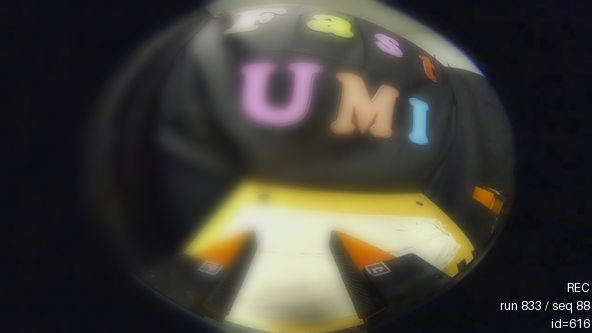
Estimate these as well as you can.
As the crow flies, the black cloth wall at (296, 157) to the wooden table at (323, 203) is 0.231 m.
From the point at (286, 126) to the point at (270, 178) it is 0.258 m.
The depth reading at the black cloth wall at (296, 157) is 0.574 m.
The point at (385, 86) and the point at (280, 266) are 0.763 m apart.
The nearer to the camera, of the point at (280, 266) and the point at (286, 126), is the point at (280, 266).
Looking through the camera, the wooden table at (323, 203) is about 0.550 m away.
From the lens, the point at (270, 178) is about 0.624 m away.
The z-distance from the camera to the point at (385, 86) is 0.424 m.
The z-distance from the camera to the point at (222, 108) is 0.485 m.
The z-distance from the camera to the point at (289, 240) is 0.363 m.
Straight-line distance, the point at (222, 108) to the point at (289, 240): 0.575 m.
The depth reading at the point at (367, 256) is 0.085 m.
